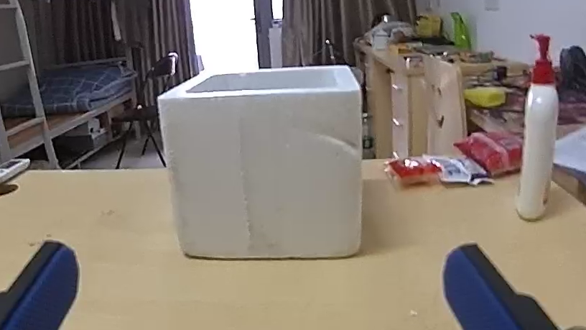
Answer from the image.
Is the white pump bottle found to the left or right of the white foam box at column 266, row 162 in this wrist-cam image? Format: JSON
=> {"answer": "right"}
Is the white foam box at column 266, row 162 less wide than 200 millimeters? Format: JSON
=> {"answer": true}
